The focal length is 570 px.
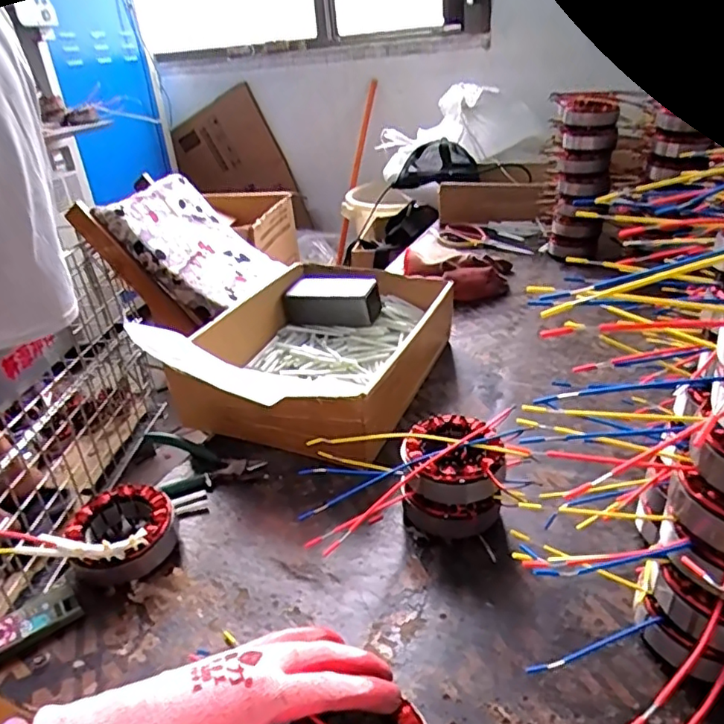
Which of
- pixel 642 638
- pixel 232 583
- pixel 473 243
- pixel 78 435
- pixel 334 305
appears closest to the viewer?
pixel 642 638

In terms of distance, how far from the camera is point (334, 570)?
0.476 metres

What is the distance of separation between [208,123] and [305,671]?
2242mm

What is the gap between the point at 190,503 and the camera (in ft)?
1.790

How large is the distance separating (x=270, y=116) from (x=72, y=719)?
209.4 cm

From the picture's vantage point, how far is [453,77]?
1.814 metres

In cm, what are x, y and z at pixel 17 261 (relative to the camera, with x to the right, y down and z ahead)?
(-45.0, -13.1, 75.2)

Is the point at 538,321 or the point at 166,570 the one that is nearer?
the point at 166,570

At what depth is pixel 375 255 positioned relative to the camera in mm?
1367

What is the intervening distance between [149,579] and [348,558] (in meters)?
0.164

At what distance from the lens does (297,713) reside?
315 mm

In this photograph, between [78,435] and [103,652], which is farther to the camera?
[78,435]

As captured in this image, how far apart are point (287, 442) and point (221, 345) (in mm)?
182

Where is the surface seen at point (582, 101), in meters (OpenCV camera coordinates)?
(0.367, -0.433, 0.947)

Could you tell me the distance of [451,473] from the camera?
0.460 metres

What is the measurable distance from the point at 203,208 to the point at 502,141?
0.778m

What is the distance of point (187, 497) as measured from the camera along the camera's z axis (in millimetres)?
551

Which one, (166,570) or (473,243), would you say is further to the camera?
(473,243)

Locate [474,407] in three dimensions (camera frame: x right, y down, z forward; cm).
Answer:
(13.2, 5.3, 67.2)

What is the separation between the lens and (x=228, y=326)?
2.298 ft

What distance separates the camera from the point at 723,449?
0.306 metres

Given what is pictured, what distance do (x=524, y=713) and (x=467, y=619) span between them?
0.075 meters

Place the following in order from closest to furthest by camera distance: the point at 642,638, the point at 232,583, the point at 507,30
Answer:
1. the point at 642,638
2. the point at 232,583
3. the point at 507,30
